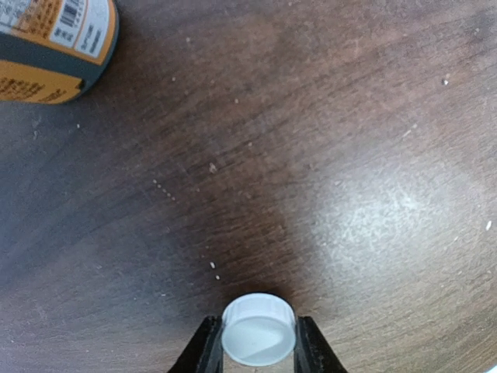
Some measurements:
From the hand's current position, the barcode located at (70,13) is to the left.
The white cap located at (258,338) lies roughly 10 millimetres from the fingertips.
